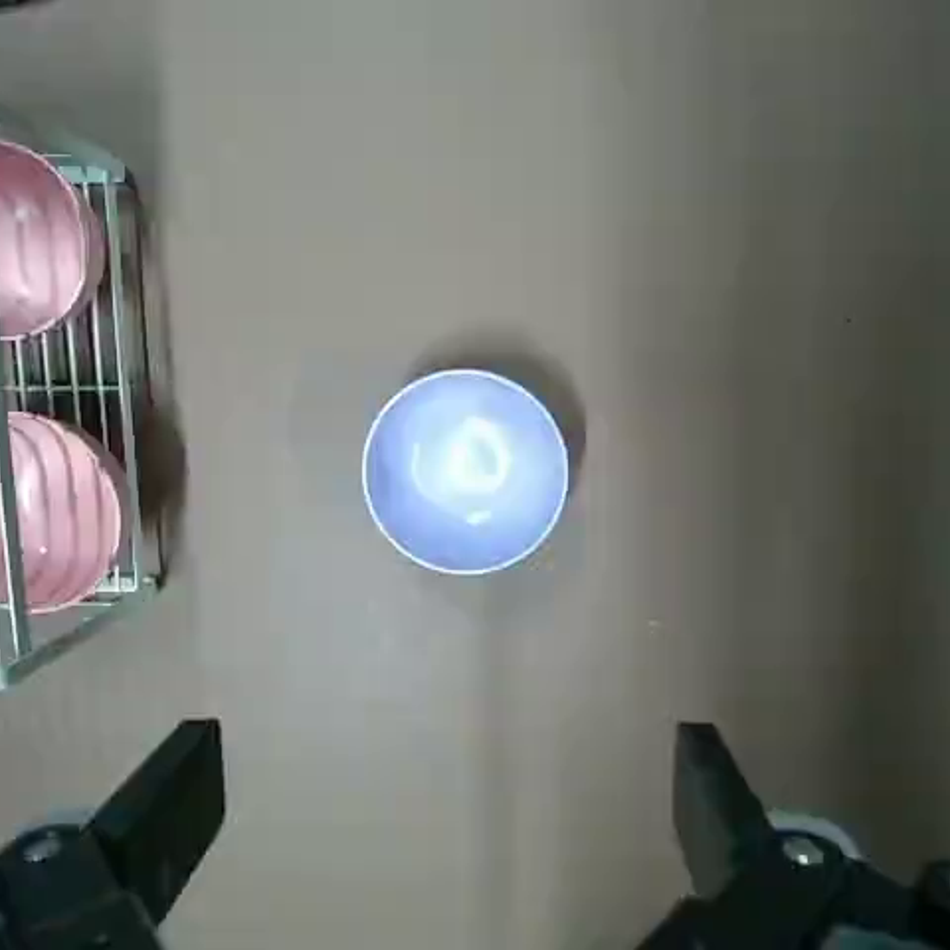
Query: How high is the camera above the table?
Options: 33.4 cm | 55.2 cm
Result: 55.2 cm
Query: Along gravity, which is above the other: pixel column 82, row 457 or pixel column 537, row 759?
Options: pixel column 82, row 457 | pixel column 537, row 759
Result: pixel column 82, row 457
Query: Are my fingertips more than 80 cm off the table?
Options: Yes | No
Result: No
